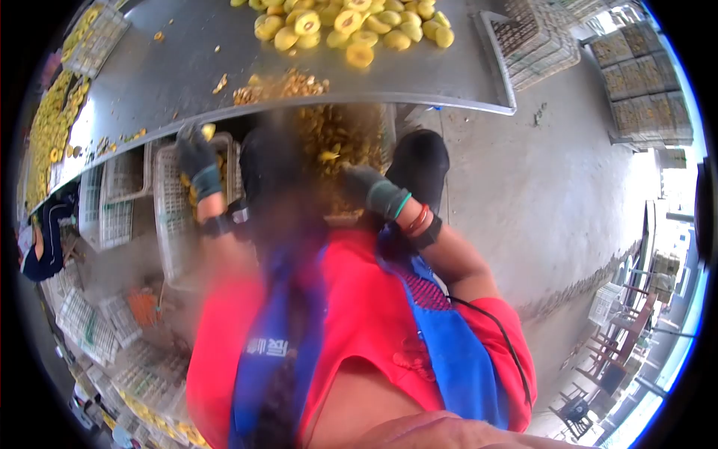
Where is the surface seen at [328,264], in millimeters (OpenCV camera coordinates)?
(-47, 69, 316)

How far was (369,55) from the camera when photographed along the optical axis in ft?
1.518

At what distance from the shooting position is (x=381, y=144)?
0.761 meters

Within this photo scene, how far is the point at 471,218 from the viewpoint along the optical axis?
3.240 feet

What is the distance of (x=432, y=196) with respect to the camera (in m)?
0.481

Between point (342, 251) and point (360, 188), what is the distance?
0.111m

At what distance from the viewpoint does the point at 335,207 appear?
79.6 centimetres

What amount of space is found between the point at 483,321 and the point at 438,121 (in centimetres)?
90.5

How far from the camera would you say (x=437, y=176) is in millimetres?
477

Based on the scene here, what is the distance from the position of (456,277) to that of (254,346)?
0.330 metres

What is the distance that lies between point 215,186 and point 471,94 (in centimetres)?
65.7

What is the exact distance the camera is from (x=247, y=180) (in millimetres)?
449

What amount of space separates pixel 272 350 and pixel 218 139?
2.150ft

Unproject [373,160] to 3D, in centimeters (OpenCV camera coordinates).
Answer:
(3.7, -18.9, 78.4)

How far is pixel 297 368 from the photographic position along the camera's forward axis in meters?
0.164

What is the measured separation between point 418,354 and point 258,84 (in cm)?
62.3

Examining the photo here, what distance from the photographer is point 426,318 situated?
0.801ft

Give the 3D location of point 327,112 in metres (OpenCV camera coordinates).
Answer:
(-0.116, -0.339, 0.700)
